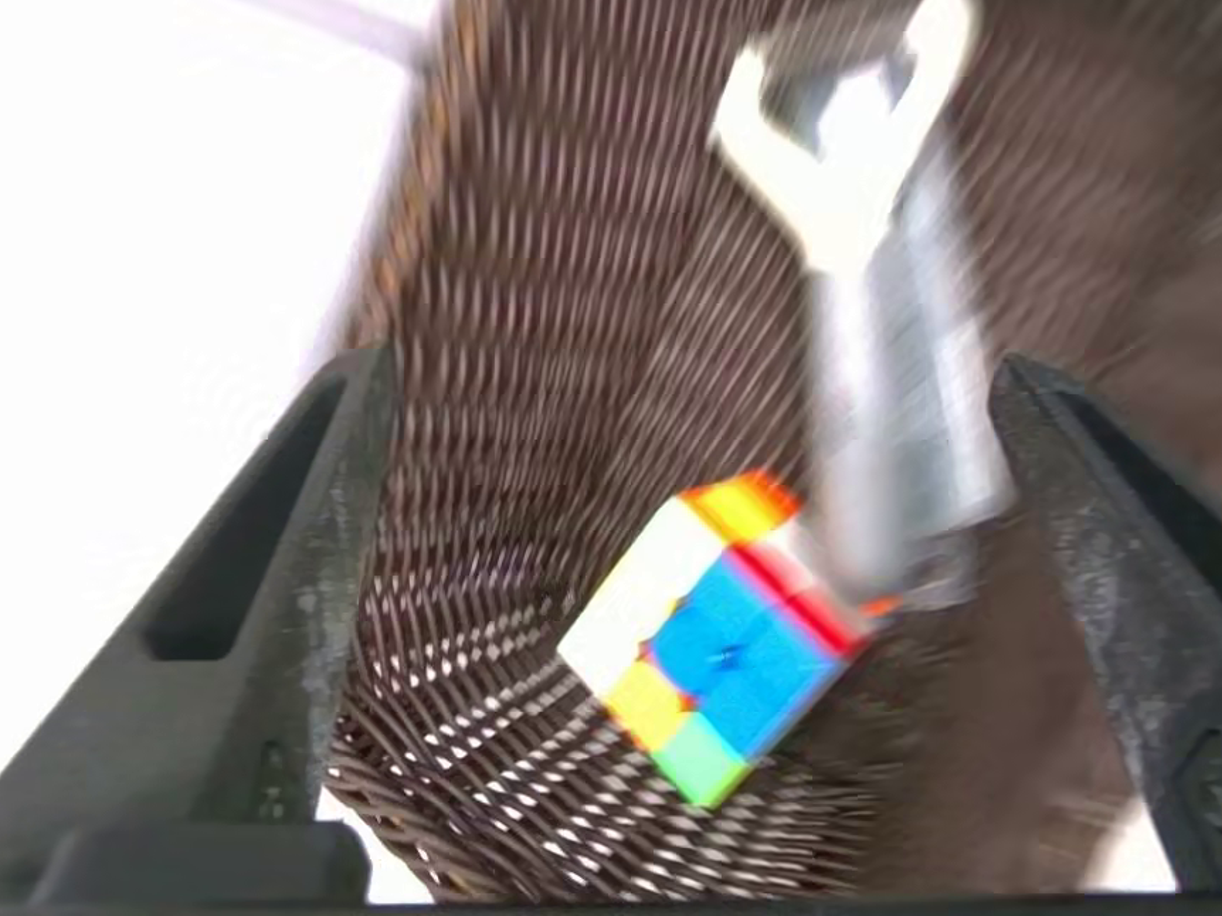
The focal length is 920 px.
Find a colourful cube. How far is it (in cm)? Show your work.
Position in the image: (709, 641)
Opposite edges: (624, 728), (802, 532)
Apparent size = sqrt((802 - 624)^2 + (728 - 532)^2) = 265 px
Actual size ≈ 7.2 cm
Distance from the camera = focal length * actual size / apparent size = 920 * 7.2 / 265 = 25.0 cm
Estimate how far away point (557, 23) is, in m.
0.231
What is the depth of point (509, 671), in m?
0.295
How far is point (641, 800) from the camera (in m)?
0.267
